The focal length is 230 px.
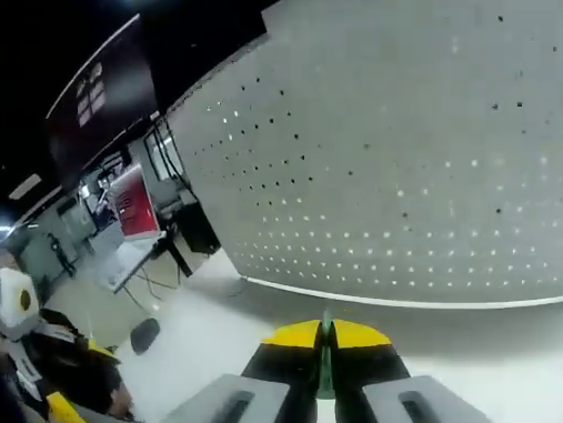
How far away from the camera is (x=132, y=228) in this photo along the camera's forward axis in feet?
2.457

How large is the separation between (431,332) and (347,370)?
0.832 feet

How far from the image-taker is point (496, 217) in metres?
0.157

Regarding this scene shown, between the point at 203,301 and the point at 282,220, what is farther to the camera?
the point at 203,301

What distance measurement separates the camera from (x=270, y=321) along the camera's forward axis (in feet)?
1.201

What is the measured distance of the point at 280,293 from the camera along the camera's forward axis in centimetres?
42.3

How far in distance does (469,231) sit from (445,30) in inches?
7.77

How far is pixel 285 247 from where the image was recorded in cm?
36.0

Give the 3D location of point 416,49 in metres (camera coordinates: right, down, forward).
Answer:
(0.105, -0.137, 0.135)

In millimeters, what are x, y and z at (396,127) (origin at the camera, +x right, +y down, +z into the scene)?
(101, -77, 183)

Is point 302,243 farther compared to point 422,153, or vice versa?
point 302,243

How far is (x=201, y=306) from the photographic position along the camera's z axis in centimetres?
47.1

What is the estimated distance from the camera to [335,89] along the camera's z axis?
198 mm

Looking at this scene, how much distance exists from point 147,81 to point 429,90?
628 millimetres

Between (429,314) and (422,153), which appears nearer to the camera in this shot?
(422,153)

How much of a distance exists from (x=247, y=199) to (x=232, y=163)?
0.058m

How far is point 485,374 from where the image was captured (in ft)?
0.434

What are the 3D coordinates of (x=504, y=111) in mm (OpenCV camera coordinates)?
(178, -85, 113)

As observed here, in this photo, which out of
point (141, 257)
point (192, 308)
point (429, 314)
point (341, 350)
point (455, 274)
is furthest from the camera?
point (141, 257)

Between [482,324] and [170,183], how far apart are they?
4637mm

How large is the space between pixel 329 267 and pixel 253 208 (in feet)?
0.467

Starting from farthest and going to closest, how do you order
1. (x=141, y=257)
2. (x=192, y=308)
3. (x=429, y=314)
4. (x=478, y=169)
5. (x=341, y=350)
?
(x=141, y=257) → (x=192, y=308) → (x=429, y=314) → (x=478, y=169) → (x=341, y=350)

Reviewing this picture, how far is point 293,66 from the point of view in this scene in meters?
0.208
